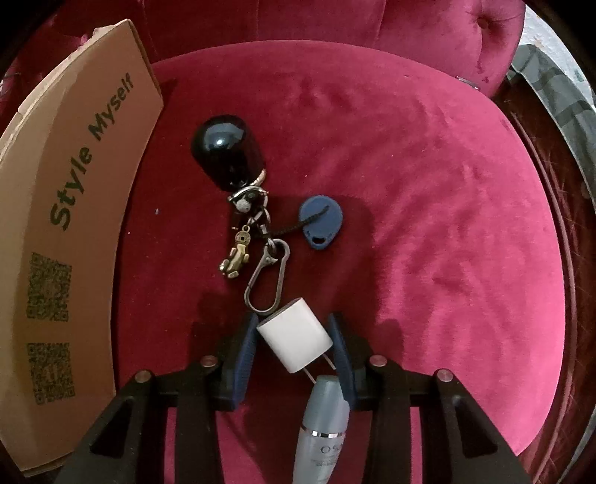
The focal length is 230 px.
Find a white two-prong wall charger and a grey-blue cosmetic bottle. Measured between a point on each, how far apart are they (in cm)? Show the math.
White two-prong wall charger: pixel (294, 335), depth ≈ 10.2 cm
Grey-blue cosmetic bottle: pixel (324, 424), depth ≈ 9.6 cm
Offset across the image ≈ 5.4 cm
Depth offset = 10.2 - 9.6 = 0.6 cm
Straight-line distance = √(offset across the image² + depth offset²) = √(5.4² + 0.6²) = 5.4 cm
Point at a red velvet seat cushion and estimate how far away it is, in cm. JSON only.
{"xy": [428, 223], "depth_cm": 14.1}
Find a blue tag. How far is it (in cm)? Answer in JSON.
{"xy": [320, 221], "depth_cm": 13.5}
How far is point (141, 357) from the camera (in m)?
0.117
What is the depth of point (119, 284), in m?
0.128
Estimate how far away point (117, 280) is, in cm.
12.8
